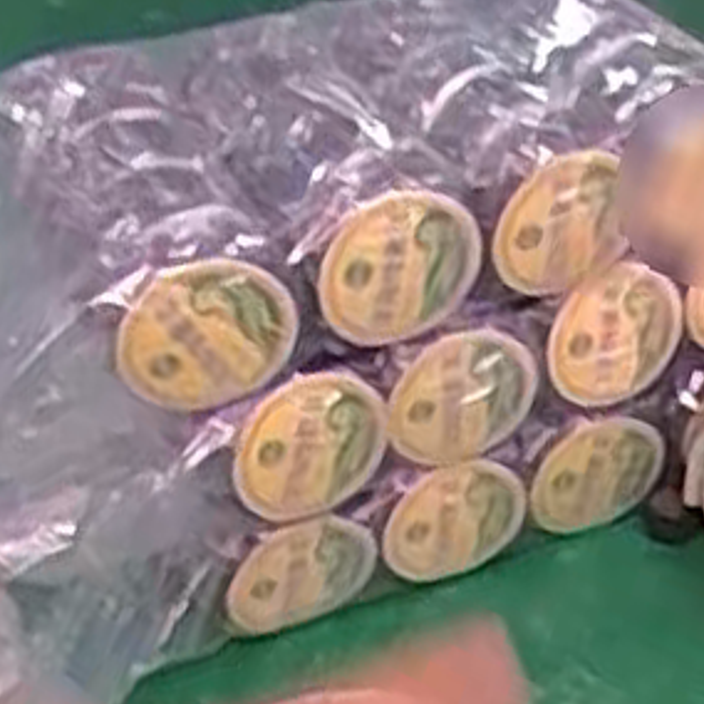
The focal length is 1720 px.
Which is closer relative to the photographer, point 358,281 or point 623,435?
point 358,281

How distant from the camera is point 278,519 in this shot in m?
1.605

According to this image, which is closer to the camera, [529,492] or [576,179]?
[576,179]

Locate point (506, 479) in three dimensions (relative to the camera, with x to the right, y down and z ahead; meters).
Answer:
(0.153, 0.126, 1.692)

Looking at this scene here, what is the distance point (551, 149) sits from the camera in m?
1.485

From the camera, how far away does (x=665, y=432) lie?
177.2 centimetres

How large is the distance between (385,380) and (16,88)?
459 mm

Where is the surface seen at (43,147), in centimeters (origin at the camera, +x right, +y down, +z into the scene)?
(-27.9, -18.6, 158.0)

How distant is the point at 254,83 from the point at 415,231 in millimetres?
254

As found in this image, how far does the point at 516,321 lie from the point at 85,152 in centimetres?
41.8

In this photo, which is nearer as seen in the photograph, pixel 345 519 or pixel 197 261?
pixel 197 261

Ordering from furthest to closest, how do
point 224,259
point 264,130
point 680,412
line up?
point 680,412
point 264,130
point 224,259

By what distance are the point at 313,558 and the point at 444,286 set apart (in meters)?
0.314

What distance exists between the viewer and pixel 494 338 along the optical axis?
158.3 centimetres

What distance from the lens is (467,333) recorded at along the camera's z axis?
5.108ft

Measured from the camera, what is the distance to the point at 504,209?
4.987ft

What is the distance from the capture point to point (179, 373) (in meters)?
1.462

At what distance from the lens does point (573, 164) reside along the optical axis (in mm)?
1487

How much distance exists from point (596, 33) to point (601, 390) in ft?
1.138

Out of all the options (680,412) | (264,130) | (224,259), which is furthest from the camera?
(680,412)

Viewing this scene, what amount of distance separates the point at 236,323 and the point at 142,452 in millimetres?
192

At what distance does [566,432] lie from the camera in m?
1.688

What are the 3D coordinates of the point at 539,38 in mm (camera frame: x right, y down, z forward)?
(176, -295, 1598)
